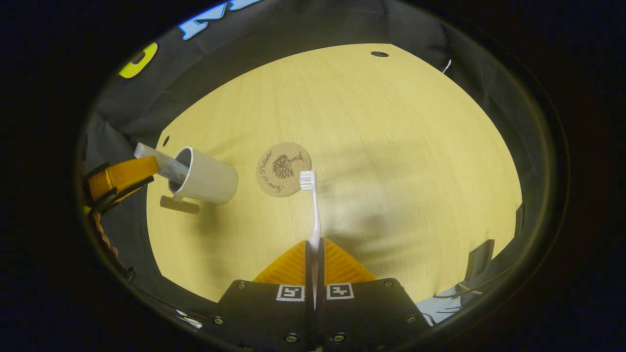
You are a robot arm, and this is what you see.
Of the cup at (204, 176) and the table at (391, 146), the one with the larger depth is the table.
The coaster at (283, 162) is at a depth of 9 in.
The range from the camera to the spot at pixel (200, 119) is 15 in.
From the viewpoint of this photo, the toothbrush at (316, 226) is 6 in away.
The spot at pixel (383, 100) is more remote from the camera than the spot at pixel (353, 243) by 2 in.
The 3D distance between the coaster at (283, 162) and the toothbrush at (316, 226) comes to 5 in.
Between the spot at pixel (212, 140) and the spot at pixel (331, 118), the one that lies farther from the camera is the spot at pixel (212, 140).
